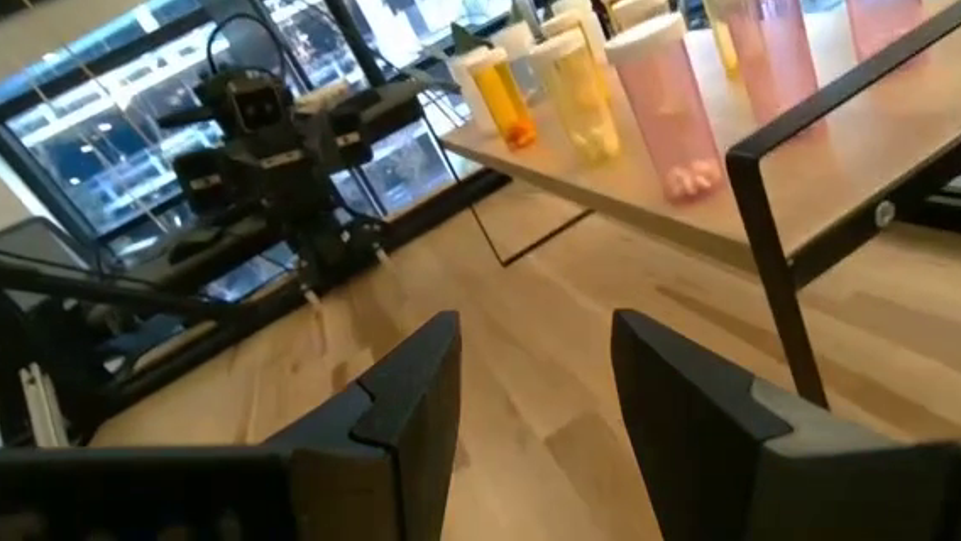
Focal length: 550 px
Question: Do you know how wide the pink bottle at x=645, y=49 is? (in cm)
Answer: 2.3 cm

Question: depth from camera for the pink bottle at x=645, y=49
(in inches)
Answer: 7.5 in

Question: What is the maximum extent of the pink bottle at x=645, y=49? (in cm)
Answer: 6.5 cm

